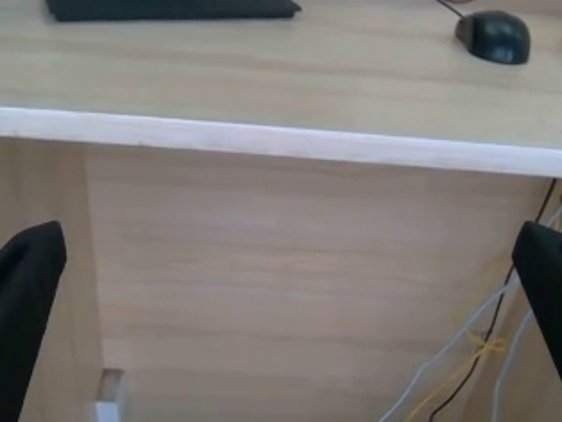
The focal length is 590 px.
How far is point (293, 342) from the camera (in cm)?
111.0
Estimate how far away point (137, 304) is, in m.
1.047
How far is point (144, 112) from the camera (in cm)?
33.5
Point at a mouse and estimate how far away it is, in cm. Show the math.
Pixel: (492, 31)
Endpoints: (458, 37), (528, 37)
Size in the image = 528 - 458 = 70 px
Actual size ≈ 5.8 cm
Distance = focal length * actual size / size in the image = 590 * 5.8 / 70 = 48.9 cm
